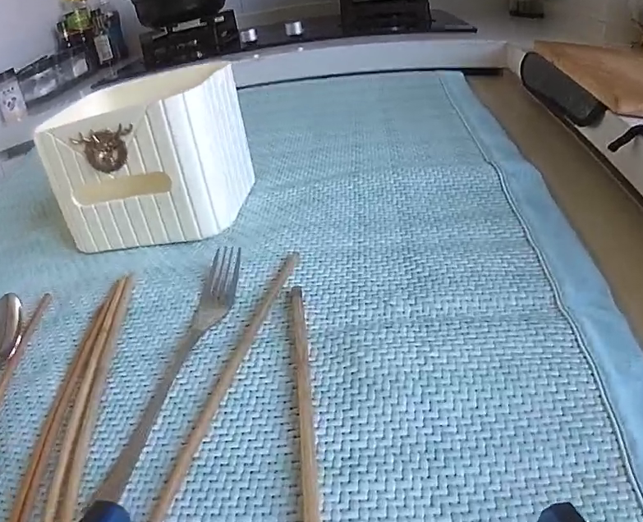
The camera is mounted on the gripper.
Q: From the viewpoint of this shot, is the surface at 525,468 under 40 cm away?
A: Yes
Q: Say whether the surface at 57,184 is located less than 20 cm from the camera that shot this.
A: No
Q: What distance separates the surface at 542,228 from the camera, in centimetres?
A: 36.2 cm
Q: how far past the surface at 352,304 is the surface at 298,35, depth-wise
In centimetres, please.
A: 58.6 cm
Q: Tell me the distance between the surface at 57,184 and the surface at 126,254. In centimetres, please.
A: 9.1 cm
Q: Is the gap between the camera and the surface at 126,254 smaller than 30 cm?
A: No
